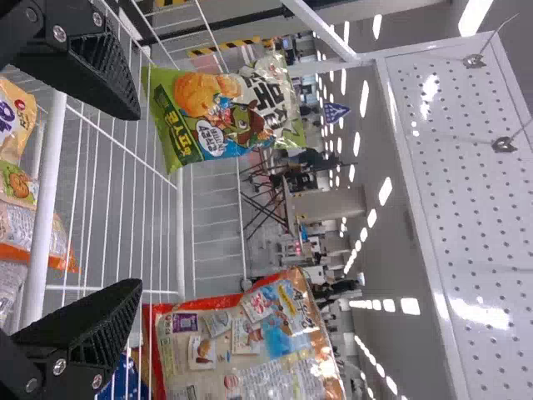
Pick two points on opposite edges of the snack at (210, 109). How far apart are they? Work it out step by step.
Real size ≈ 22.2 cm
Endpoints: (155, 121), (295, 93)
Size in the image = √((295 − 155)² + (121 − 93)²) = 143 px
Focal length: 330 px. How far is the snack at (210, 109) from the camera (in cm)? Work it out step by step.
Depth = focal length × real size ÷ size in the image = 330 × 22.2 ÷ 143 = 51.2 cm
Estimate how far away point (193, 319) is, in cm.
39.9
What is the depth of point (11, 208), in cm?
39.3
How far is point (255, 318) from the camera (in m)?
0.392
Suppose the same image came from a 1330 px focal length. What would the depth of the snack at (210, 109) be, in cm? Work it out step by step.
Depth = focal length × real size ÷ size in the image = 1330 × 22.2 ÷ 143 = 206.5 cm
